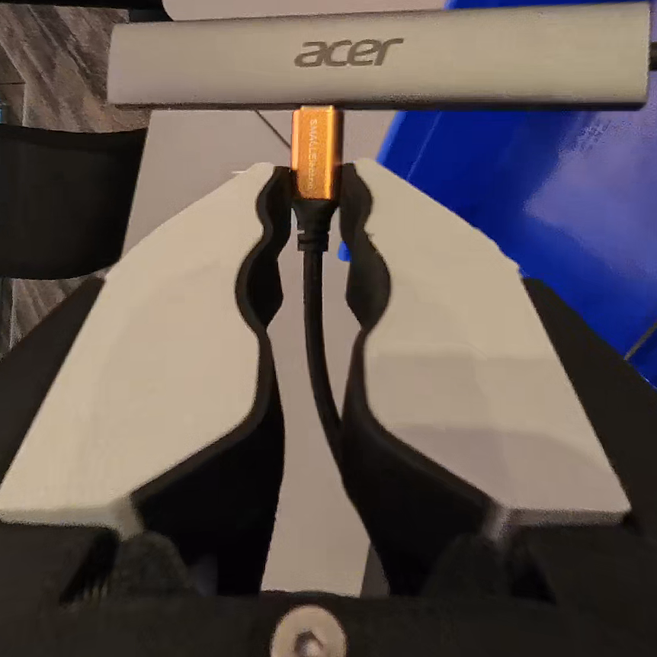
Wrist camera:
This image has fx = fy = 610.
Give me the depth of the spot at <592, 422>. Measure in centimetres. Somewhere near 7.6 centimetres.
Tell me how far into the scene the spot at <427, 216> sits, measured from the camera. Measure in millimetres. About 105 millimetres from the camera.
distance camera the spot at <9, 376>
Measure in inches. Around 3.1 inches.
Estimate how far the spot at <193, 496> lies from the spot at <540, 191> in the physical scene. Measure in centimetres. Best guess: 33.3 centimetres.
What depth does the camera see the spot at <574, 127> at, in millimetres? Roughly 326 millimetres from the viewpoint.
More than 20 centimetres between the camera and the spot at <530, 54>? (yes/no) no
